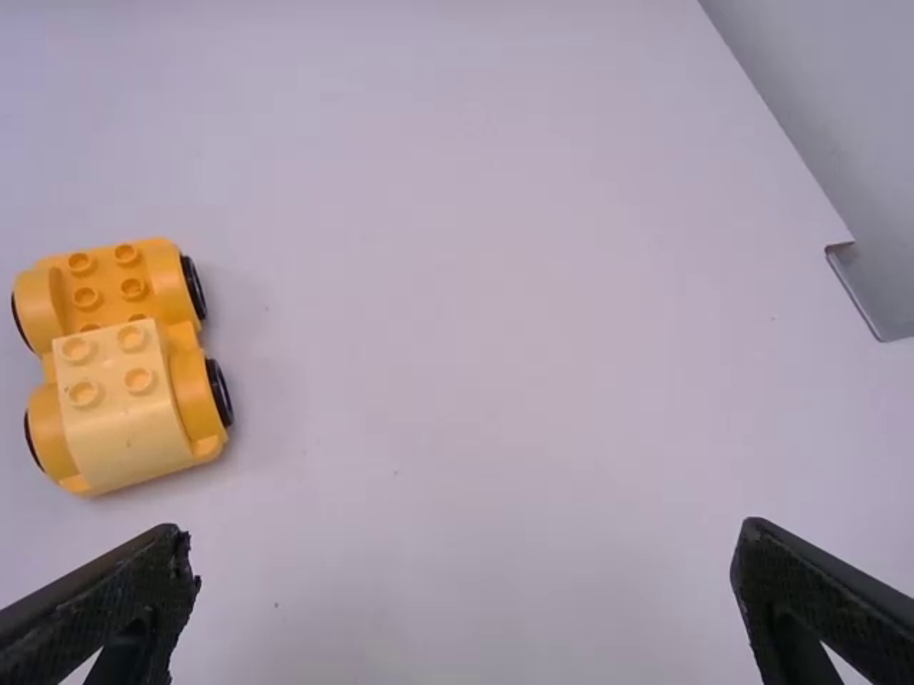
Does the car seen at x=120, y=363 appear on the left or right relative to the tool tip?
Looks like left.

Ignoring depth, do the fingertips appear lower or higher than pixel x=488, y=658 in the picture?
The fingertips are higher in the picture.

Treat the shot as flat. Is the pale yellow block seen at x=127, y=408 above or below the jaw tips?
In the shot, the pale yellow block seen at x=127, y=408 is above the jaw tips.

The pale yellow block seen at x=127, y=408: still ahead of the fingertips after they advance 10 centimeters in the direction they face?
No

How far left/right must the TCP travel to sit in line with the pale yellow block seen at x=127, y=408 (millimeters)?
About 107 millimeters left.

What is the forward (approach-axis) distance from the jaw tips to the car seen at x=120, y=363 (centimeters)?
Approximately 9.1 centimeters.

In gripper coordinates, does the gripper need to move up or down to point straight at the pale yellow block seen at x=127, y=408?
Move the gripper down.

